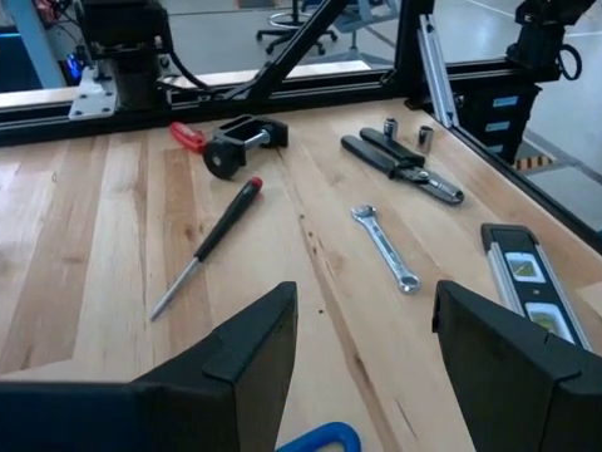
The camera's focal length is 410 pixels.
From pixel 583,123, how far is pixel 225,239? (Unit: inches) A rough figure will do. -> 104
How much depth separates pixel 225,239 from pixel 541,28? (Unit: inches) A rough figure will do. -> 9
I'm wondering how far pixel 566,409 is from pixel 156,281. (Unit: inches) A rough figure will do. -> 12
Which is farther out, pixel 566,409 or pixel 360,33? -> pixel 360,33
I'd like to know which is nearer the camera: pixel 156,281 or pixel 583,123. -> pixel 156,281
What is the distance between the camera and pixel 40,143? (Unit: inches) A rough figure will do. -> 20
